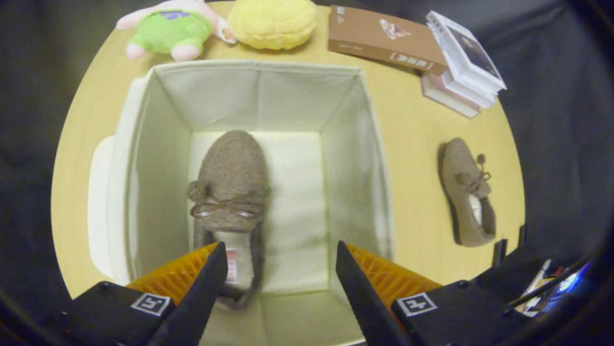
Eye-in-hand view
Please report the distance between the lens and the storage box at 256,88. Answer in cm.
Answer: The depth is 21.1 cm.
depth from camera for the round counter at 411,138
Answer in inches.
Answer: Depth: 15.5 in.
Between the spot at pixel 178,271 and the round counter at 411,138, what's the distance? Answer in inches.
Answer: I'd say 16.4 in.
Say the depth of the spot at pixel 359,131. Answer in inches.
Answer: Somewhere near 8.2 in.
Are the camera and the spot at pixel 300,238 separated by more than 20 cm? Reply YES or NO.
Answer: YES
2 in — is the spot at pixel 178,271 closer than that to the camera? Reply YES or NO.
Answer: NO
